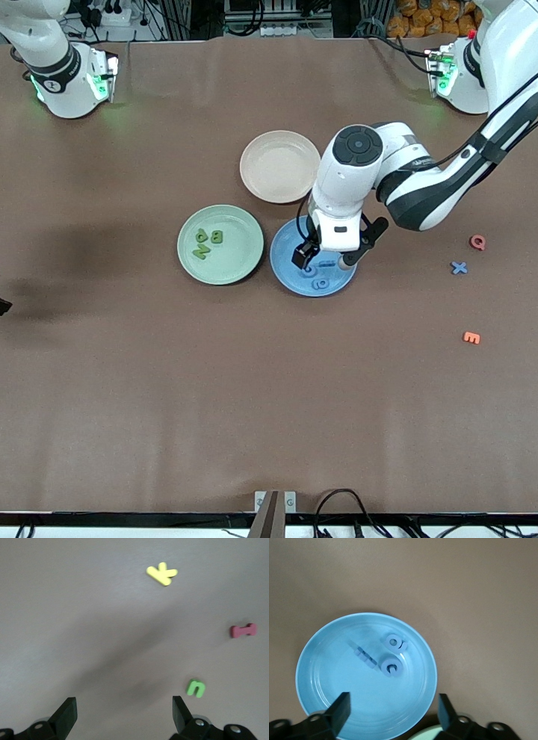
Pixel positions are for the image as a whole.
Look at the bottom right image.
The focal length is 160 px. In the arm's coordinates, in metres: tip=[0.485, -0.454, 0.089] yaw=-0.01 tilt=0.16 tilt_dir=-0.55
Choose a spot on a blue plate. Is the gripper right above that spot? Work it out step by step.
Blue plate: pixel (332, 664)
Where the gripper would land: (390, 673)
Offset right in the image ≈ -0.084 m
Offset up in the image ≈ 0.016 m
Image right, in the arm's axes = (cos(yaw), sin(yaw)) = (cos(-0.01), sin(-0.01)) = (1.000, -0.010)
Image up, in the arm's axes = (-sin(yaw), cos(yaw)) = (0.010, 1.000)
Move = offset right * image right + offset up * image up = -0.084 * (1.000, -0.010) + 0.016 * (0.010, 1.000) = (-0.084, 0.017) m
Target = tip + move = (0.485, -0.454) + (-0.084, 0.017) = (0.401, -0.437) m
Length of the move = sqrt((-0.084)^2 + 0.017^2) = 0.086 m
Lined up (within 0.02 m)? 0.086 >= 0.02, so no
